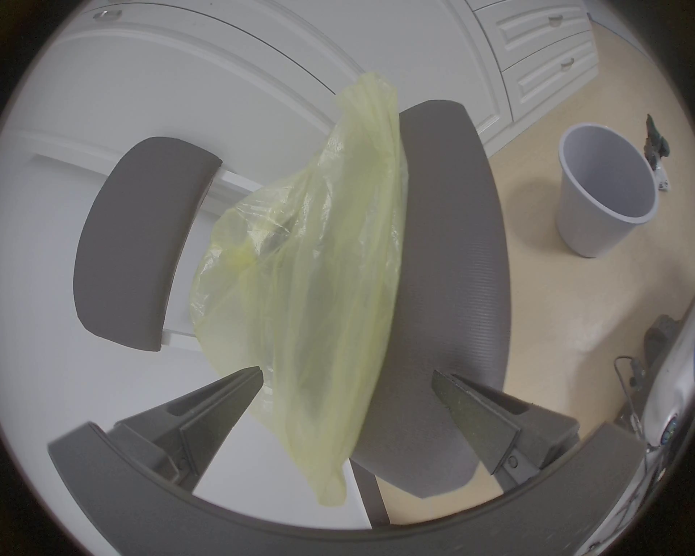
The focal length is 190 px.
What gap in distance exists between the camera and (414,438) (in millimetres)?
98

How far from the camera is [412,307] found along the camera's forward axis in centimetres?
12.6

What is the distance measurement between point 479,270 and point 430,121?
0.169m

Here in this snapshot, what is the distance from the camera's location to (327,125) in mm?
327

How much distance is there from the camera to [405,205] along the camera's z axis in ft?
0.478

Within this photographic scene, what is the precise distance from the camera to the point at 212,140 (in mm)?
274

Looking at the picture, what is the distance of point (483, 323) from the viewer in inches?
3.78

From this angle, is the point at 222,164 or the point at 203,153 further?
the point at 222,164

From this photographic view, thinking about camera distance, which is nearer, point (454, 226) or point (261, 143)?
point (454, 226)

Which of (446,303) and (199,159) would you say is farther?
(199,159)

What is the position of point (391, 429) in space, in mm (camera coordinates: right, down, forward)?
(31, 107, 110)

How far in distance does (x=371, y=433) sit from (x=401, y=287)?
116mm

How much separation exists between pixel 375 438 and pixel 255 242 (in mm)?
264

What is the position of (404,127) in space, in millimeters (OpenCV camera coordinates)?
(65, -172, 173)

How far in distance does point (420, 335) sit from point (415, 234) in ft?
0.247

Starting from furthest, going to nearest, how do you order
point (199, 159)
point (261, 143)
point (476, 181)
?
1. point (261, 143)
2. point (199, 159)
3. point (476, 181)

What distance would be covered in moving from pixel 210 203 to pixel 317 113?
13.01 inches

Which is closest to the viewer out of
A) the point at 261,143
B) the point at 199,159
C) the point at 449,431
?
the point at 449,431

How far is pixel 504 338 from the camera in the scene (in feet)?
0.296

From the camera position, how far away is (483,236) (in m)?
0.108

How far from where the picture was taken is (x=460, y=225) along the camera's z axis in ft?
0.386

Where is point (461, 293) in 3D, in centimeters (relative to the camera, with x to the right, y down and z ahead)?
(7.2, 0.9, 10.8)

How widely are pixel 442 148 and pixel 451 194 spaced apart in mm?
55
